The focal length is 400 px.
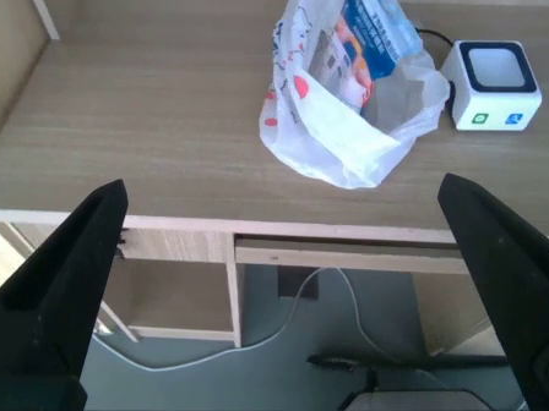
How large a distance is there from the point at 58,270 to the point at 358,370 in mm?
1050

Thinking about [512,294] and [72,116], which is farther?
[72,116]

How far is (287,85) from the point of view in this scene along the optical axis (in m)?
0.483

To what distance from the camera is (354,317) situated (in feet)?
3.610

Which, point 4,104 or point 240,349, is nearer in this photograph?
point 4,104

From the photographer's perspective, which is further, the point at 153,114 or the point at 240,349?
the point at 240,349

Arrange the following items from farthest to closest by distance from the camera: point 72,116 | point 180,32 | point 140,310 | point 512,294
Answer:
point 140,310 > point 180,32 > point 72,116 > point 512,294

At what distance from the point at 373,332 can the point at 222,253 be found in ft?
2.227

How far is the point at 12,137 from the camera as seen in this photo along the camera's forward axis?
1.616 ft

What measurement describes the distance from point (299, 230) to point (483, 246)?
34.8 cm

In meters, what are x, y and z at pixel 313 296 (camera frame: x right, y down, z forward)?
(0.098, 0.250, 1.122)

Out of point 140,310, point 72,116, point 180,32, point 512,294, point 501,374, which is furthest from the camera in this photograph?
point 501,374

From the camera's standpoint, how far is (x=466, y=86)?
52.3cm

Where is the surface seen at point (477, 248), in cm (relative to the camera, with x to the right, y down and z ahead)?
(5.4, 1.2, 11.4)

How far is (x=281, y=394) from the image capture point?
981 mm

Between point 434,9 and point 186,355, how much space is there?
0.915 m

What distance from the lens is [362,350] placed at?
3.467ft

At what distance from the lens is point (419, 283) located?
1118 millimetres

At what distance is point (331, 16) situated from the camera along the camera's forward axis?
0.495 meters

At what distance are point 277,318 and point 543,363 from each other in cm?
102.9

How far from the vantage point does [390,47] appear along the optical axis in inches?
16.02

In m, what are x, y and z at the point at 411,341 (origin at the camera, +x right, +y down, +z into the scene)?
(0.345, 0.352, 1.079)

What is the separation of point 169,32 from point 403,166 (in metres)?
0.412
